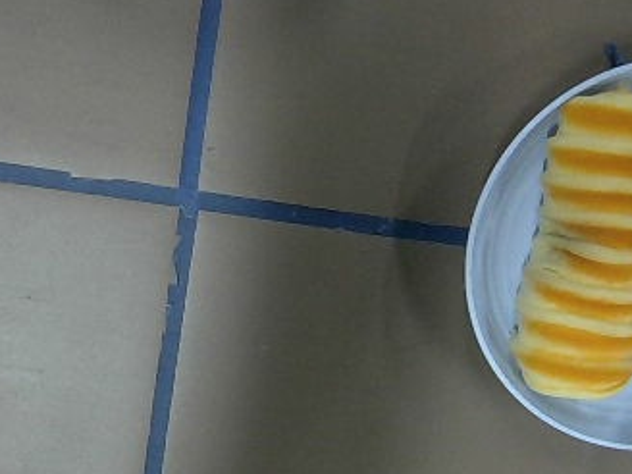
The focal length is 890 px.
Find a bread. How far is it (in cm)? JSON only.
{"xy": [590, 249], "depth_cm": 42.1}
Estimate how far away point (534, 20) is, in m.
0.45
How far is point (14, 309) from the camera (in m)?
0.48
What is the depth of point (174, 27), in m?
0.45
